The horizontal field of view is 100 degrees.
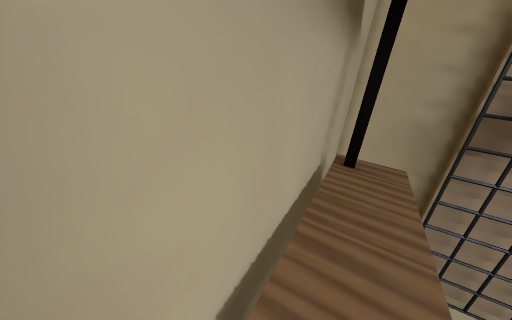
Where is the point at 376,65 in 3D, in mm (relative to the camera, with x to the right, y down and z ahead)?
(377, -296, 676)

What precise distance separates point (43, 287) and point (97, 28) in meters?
0.13

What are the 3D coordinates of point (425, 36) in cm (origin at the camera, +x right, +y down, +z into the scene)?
(88.5, -64.5, 112.8)

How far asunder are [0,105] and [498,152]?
61.27 inches

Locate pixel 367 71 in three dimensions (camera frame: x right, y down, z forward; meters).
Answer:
(0.668, -0.530, 1.294)

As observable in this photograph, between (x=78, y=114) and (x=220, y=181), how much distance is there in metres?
0.14

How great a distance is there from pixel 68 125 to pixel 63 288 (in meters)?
0.09

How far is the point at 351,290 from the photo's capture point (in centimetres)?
34.7

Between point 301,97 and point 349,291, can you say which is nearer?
point 349,291

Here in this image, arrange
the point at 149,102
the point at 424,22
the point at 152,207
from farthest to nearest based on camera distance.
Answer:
1. the point at 424,22
2. the point at 152,207
3. the point at 149,102

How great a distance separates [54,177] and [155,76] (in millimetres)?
72

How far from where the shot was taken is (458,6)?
104.1 centimetres

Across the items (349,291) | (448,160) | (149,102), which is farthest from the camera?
(448,160)

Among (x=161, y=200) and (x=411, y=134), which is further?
(x=411, y=134)

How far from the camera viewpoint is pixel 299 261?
38.9 centimetres

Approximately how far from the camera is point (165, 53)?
5.12 inches

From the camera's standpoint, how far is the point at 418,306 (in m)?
0.33

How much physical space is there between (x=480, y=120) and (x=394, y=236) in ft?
3.23

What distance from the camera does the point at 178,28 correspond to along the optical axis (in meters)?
0.13

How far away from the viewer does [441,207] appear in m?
1.26

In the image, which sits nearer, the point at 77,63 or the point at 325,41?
the point at 77,63

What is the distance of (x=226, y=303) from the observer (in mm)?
349

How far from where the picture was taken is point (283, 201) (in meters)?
0.51
